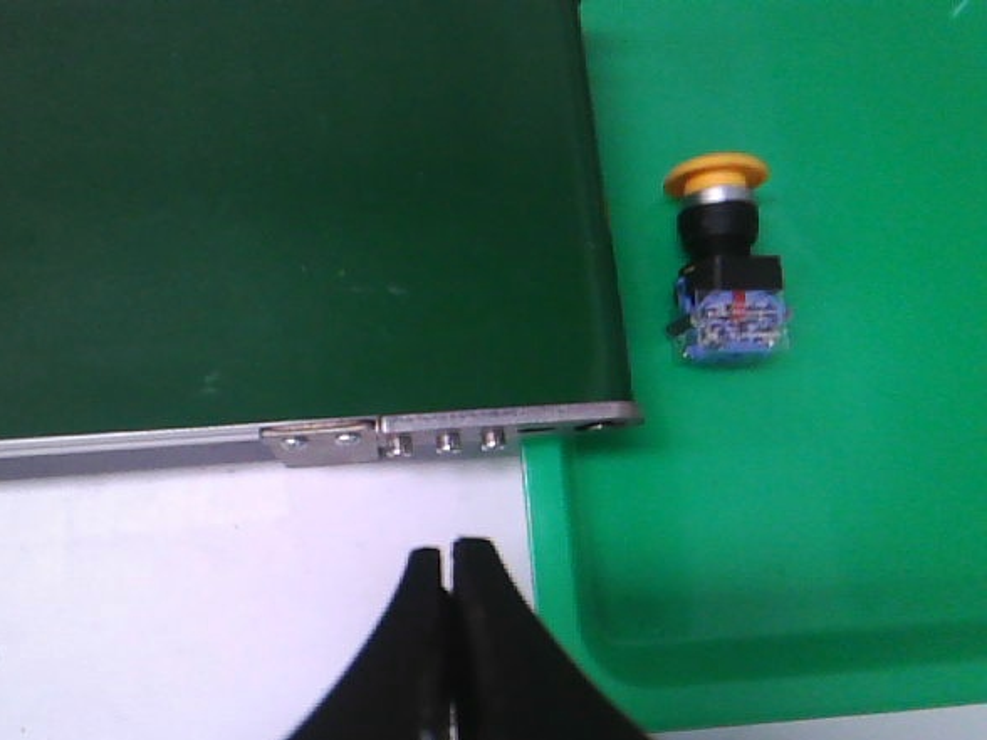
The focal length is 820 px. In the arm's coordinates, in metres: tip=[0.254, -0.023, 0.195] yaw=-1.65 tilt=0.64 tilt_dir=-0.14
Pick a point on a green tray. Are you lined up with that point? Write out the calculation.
Green tray: at (786, 556)
Spot straight below the gripper: (439, 619)
Gap right in the image ≈ 0.129 m
Gap up in the image ≈ 0.020 m
Image right, in the arm's axes = (cos(yaw), sin(yaw)) = (cos(-1.65), sin(-1.65)) = (-0.079, -0.997)
Image up, in the arm's axes = (-sin(yaw), cos(yaw)) = (0.997, -0.079)
Move = gap right × image right + gap up × image up = 0.129 × (-0.079, -0.997) + 0.020 × (0.997, -0.079) = (0.010, -0.130) m
New position = tip + move = (0.254, -0.023) + (0.010, -0.130) = (0.264, -0.153) m
Distance to move = √(0.010² + (-0.130)²) = 0.130 m
Lined up (within 0.02 m)? 0.130 ≥ 0.02, so no
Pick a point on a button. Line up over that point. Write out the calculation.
Button: at (722, 259)
Spot straight below the gripper: (439, 619)
Gap right in the image ≈ 0.104 m
Gap up in the image ≈ 0.124 m
Image right, in the arm's axes = (cos(yaw), sin(yaw)) = (cos(-1.65), sin(-1.65)) = (-0.079, -0.997)
Image up, in the arm's axes = (-sin(yaw), cos(yaw)) = (0.997, -0.079)
Move = gap right × image right + gap up × image up = 0.104 × (-0.079, -0.997) + 0.124 × (0.997, -0.079) = (0.115, -0.113) m
New position = tip + move = (0.254, -0.023) + (0.115, -0.113) = (0.369, -0.136) m
Distance to move = √(0.115² + (-0.113)²) = 0.161 m
Lined up already (within 0.02 m)? 0.161 ≥ 0.02, so no
